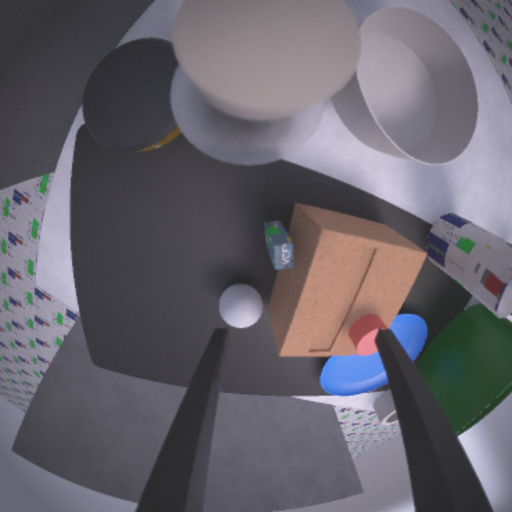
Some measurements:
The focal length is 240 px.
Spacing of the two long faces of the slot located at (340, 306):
2.0 centimetres
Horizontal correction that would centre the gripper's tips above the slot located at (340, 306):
4.4 centimetres
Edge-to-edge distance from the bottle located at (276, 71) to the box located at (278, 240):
5.8 centimetres
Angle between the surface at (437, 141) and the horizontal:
86°
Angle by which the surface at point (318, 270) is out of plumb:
89°
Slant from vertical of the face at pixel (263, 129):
24°
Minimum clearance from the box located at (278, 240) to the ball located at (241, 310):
3.8 centimetres
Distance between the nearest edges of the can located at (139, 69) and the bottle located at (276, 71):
0.8 centimetres
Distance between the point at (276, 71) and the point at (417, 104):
23.0 centimetres
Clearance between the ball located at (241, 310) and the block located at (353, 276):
1.1 centimetres
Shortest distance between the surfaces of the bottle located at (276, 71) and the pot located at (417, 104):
4.7 centimetres
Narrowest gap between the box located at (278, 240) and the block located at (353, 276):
0.5 centimetres
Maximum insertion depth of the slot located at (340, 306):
0.3 centimetres
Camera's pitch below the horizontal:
64°
